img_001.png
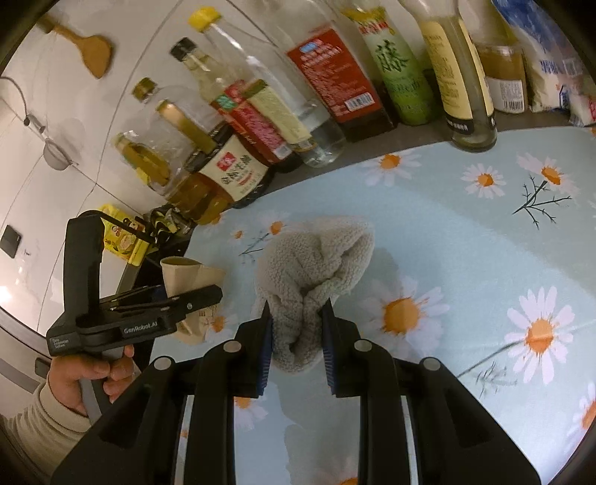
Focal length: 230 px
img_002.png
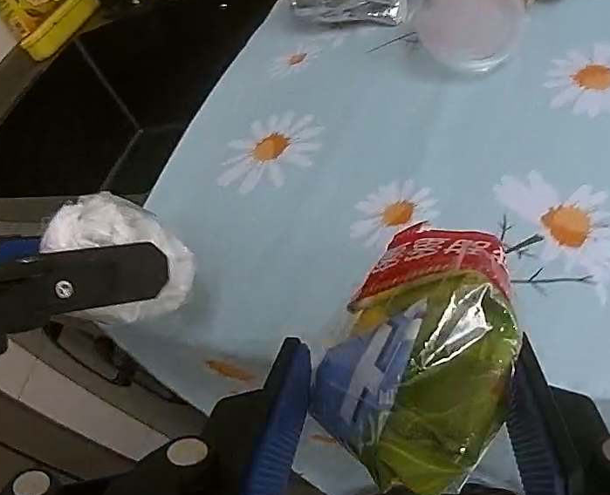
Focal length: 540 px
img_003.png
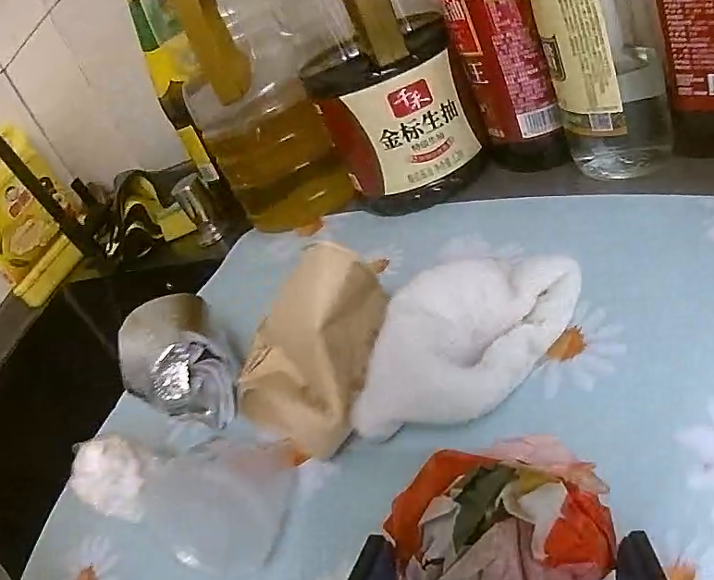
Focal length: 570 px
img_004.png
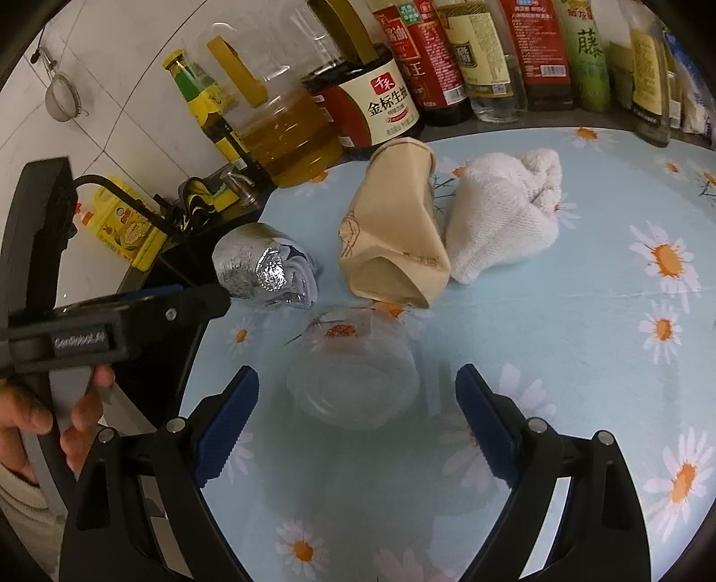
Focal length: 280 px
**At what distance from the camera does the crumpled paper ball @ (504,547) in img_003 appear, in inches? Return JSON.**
{"estimate_in": 3.5}

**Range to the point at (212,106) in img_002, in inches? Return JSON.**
{"estimate_in": 14.2}

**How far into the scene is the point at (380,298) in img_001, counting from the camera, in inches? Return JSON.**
{"estimate_in": 6.2}

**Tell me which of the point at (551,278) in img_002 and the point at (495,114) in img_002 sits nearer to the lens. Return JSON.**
{"estimate": "point at (551,278) in img_002"}

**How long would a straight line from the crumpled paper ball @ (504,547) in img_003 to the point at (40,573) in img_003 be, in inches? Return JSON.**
{"estimate_in": 13.5}

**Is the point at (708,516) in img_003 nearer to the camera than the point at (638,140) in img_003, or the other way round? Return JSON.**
{"estimate": "point at (708,516) in img_003"}

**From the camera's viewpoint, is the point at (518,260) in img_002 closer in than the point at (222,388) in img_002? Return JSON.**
{"estimate": true}

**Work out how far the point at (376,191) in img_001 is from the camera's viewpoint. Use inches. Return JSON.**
{"estimate_in": 8.2}

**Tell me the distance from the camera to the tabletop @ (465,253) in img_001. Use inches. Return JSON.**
{"estimate_in": 5.1}

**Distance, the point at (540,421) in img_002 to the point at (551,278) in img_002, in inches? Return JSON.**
{"estimate_in": 4.7}

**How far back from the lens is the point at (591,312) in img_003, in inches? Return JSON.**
{"estimate_in": 9.5}

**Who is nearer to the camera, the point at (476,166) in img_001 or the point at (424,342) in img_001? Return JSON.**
{"estimate": "point at (424,342) in img_001"}

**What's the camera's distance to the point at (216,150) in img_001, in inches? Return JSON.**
{"estimate_in": 10.8}

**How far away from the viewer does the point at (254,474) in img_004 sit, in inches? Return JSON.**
{"estimate_in": 5.9}

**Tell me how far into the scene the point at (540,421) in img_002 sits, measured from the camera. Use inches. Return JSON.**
{"estimate_in": 3.2}

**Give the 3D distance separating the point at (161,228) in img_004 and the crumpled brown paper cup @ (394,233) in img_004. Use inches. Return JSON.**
{"estimate_in": 22.6}

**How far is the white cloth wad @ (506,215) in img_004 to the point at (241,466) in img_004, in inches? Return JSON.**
{"estimate_in": 8.7}

